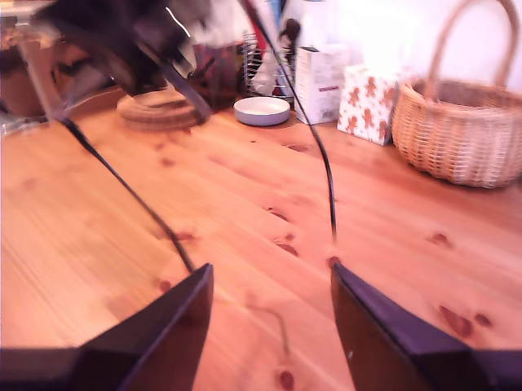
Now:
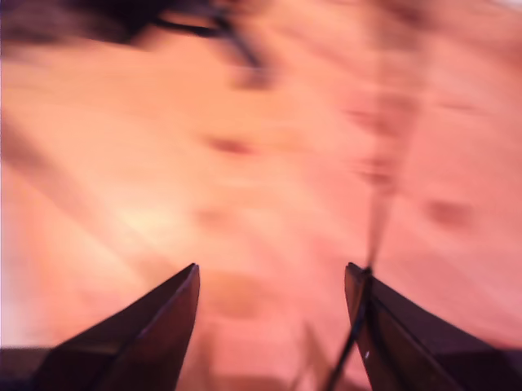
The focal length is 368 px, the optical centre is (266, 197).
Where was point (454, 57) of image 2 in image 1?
[322, 170]
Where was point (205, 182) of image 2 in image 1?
[153, 261]
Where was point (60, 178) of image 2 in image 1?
[20, 271]
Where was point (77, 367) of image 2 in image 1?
on the gripper
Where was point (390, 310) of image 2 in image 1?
on the gripper
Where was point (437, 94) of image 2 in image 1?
[315, 192]
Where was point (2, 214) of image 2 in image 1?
out of view
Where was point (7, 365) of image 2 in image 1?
on the gripper
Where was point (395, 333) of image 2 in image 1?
on the gripper
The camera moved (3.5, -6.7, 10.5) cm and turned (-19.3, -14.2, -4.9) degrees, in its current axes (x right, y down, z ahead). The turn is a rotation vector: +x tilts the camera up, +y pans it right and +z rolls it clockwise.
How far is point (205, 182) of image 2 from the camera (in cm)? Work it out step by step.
In image 1: (153, 261)
Lens distortion: small
Without the rotation = (153, 261) rotated by (19.3, 14.2, 4.9) degrees = (249, 130)
Parallax in y = 130 - 182 = -52 px
Pixels from centre = 130 - 197 = -67 px
Depth = (focal length * move down - pixels from centre * move ahead) / parallax = (368 * (-6.7) - (-67) * 10.5) / (-52) = (-2465.6 - (-703.5)) / (-52) = -1762.1 / (-52) = 33.9 cm
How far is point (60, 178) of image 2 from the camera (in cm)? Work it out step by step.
In image 1: (20, 271)
Lens distortion: small
Without the rotation = (20, 271) rotated by (19.3, 14.2, 4.9) degrees = (136, 129)
Parallax in x = 136 - 60 = 76 px
Pixels from centre = 136 - 266 = -130 px
Depth = (focal length * move right - pixels from centre * move ahead) / parallax = (368 * 3.5 - (-130) * 10.5) / 76 = (1288 - (-1365)) / 76 = 2653 / 76 = 34.9 cm
